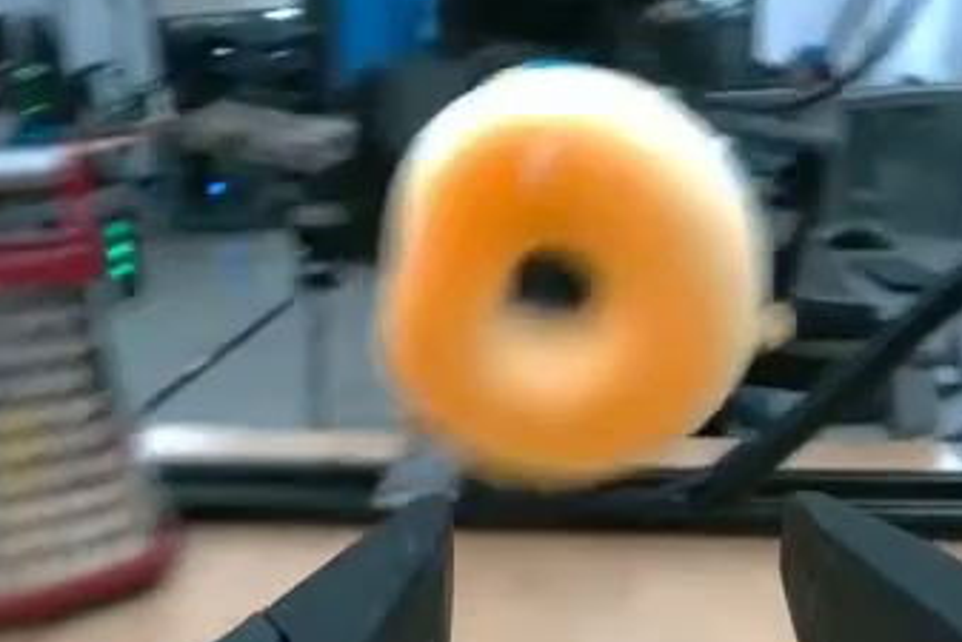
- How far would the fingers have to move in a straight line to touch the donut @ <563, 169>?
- 78 mm
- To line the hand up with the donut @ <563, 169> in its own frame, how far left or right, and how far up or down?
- left 4 mm; up 31 mm
